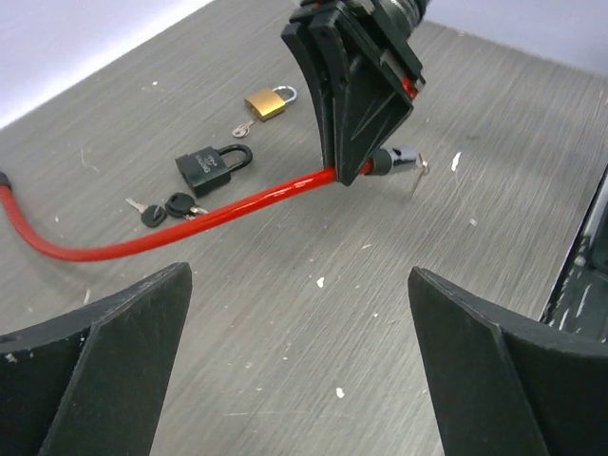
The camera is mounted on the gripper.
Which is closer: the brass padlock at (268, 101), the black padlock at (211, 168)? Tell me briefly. That's the black padlock.
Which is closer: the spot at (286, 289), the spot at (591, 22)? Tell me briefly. That's the spot at (286, 289).
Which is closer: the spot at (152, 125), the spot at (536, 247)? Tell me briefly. That's the spot at (536, 247).
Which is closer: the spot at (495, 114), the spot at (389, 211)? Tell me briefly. That's the spot at (389, 211).
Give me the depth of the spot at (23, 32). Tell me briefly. That's 20.5 in.
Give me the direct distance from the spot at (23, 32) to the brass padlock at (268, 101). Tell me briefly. Roughly 14.2 in in a straight line.
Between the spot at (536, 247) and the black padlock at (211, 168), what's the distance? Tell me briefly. The distance is about 14.6 in.
